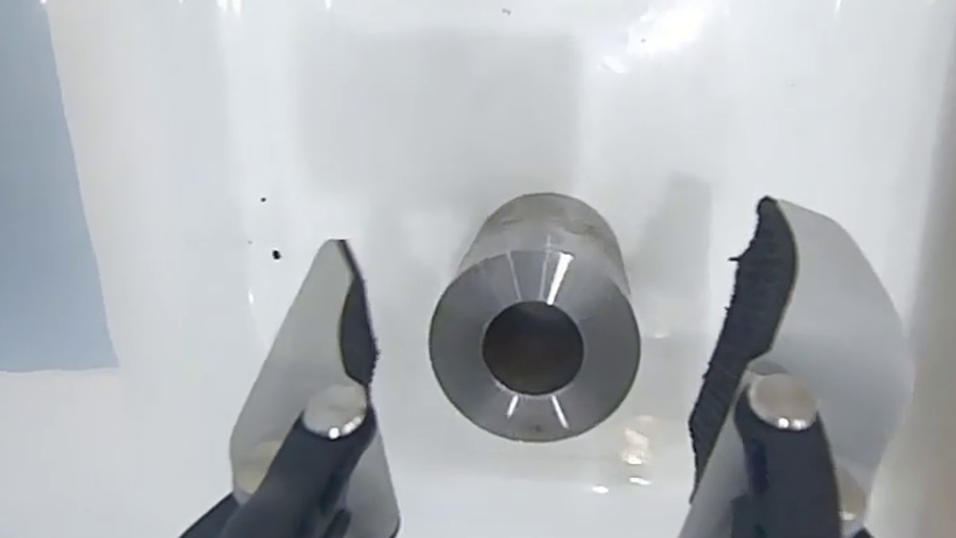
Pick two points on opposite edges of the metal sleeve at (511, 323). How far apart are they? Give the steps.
Actual size ≈ 3.6 cm
Edges: (429, 342), (628, 298)
Apparent size = √((628 - 429)² + (342 - 298)²) = 204 px
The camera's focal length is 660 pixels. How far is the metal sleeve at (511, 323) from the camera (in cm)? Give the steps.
Depth = focal length × actual size / apparent size = 660 × 3.6 / 204 = 11.6 cm
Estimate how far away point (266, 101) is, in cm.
15.6
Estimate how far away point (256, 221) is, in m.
0.164
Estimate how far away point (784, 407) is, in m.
0.083
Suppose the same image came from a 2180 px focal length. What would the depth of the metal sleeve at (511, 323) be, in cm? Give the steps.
Depth = focal length × actual size / apparent size = 2180 × 3.6 / 204 = 38.5 cm
